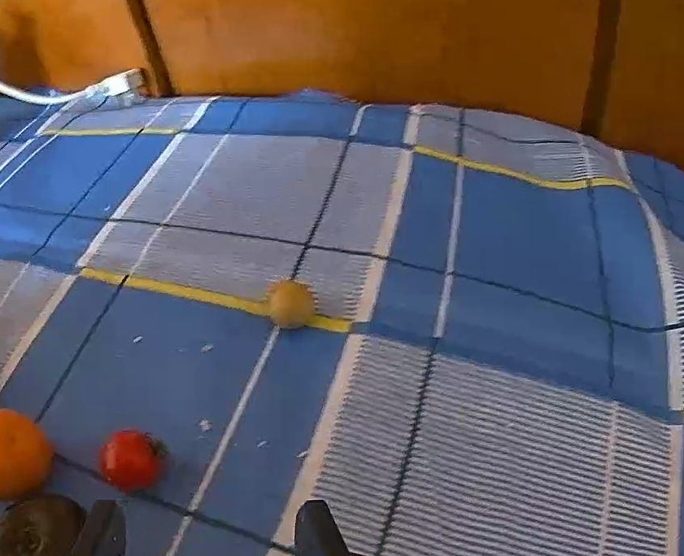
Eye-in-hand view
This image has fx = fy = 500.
the lone tan ball seen at (289, 304) ↔ the surface at (584, 346) distance	15.1cm
more distant of the surface at (392, 135) / the lone tan ball seen at (289, 304)	the surface at (392, 135)
d(the surface at (254, 179), the surface at (532, 74))	24.2cm
the surface at (584, 346) depth value	23.4cm
sensor-to-surface at (254, 179) distance	32.5cm
the surface at (532, 74) vs the surface at (488, 413) closest	the surface at (488, 413)
camera depth of the surface at (245, 247)	28.1cm
